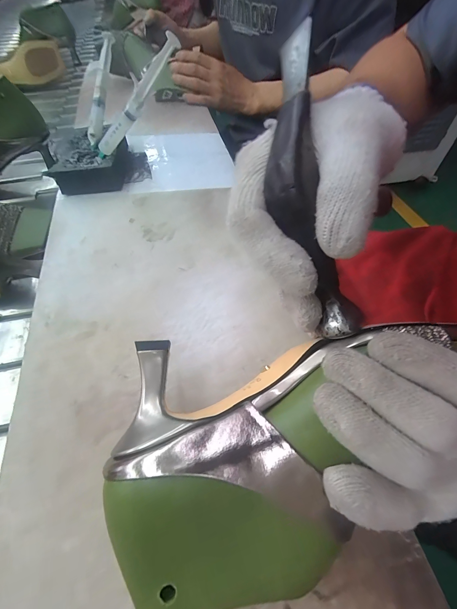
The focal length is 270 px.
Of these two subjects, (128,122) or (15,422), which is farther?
(128,122)

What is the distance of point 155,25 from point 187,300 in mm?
705

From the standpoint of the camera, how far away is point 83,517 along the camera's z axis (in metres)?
0.171

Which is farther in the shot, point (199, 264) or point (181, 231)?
point (181, 231)

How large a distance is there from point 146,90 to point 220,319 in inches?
9.98

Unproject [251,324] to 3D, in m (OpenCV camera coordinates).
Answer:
(0.021, 0.018, 0.252)

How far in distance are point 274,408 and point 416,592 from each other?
0.122 meters

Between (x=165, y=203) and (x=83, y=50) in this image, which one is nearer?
(x=165, y=203)

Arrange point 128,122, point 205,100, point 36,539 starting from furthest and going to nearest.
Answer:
1. point 205,100
2. point 128,122
3. point 36,539

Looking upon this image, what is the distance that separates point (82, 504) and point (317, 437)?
0.151 meters

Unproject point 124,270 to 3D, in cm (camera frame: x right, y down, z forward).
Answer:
(-10.8, -3.5, 28.6)

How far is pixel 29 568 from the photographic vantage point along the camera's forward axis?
0.158m

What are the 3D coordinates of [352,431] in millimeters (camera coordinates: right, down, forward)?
(58, 59, 128)

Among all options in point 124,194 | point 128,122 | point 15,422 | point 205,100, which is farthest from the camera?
point 205,100

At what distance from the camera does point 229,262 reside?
293 millimetres

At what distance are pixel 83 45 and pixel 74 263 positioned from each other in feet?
3.986

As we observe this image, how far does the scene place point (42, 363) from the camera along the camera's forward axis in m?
0.225

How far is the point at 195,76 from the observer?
0.520 metres

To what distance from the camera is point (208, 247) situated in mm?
305

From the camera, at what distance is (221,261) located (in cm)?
29.3

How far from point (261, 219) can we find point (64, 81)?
3.357ft

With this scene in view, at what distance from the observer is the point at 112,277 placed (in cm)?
28.2

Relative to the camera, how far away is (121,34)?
54.3 cm
